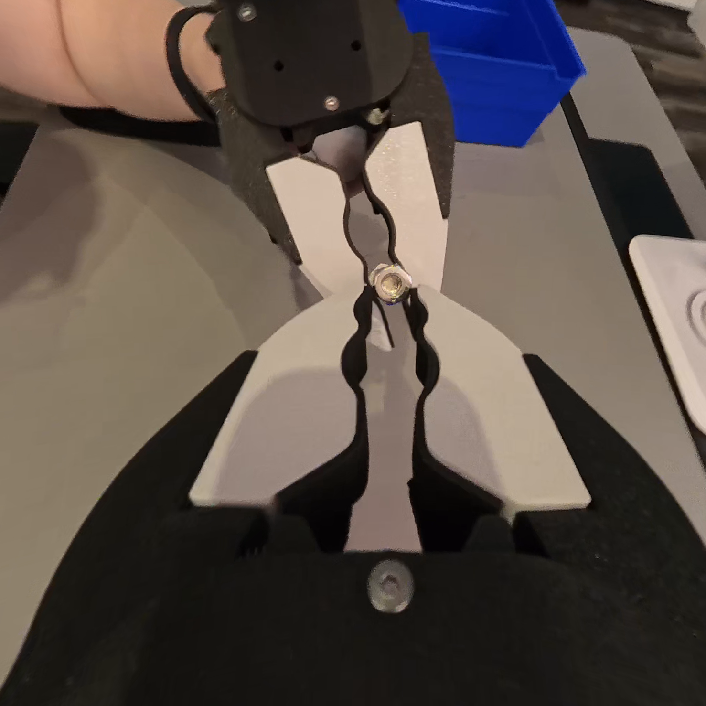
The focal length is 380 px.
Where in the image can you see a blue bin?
(495, 58)

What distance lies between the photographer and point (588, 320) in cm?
35.2

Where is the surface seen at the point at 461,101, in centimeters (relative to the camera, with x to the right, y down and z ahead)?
(11.3, -26.1, 36.5)

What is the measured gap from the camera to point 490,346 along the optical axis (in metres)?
0.094

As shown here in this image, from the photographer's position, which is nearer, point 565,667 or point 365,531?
point 565,667

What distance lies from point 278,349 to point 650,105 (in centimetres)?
71.8

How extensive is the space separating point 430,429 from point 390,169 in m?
0.118

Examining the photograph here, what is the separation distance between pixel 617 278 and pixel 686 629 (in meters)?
0.420

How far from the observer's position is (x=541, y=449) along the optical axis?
0.070 metres

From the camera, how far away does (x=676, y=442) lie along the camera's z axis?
31.5cm

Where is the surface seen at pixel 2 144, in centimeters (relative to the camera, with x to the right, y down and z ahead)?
(-40.6, -24.8, 47.6)

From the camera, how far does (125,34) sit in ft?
0.900

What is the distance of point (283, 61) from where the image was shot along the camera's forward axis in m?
0.138

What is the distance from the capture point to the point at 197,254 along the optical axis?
33.4cm

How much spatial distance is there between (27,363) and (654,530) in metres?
0.356

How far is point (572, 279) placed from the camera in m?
0.367
